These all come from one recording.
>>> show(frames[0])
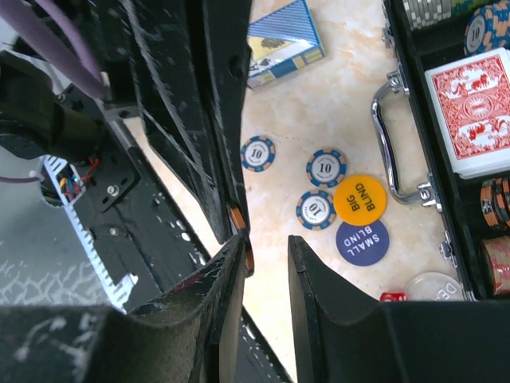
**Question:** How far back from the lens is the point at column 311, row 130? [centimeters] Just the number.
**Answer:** 35.4

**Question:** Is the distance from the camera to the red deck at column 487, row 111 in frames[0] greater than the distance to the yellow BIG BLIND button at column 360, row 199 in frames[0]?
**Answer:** No

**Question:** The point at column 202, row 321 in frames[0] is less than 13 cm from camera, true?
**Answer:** Yes

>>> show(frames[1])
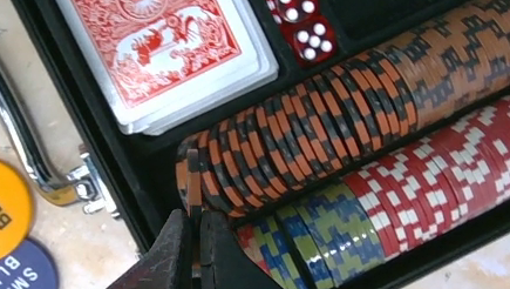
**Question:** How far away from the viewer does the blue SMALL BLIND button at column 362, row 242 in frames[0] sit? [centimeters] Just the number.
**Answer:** 31.1

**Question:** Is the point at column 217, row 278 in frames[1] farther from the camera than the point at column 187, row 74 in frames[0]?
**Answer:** No

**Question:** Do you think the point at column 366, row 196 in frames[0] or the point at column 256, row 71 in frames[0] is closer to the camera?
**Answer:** point at column 366, row 196 in frames[0]

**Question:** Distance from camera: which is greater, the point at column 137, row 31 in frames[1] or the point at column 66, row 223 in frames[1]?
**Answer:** point at column 66, row 223 in frames[1]

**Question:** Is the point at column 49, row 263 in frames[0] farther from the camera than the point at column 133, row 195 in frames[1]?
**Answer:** Yes

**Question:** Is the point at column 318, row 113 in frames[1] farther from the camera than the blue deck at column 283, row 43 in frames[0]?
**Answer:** No

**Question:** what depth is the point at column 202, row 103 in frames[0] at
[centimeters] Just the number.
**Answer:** 15.3

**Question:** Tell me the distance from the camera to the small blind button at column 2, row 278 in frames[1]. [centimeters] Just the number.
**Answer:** 22.7

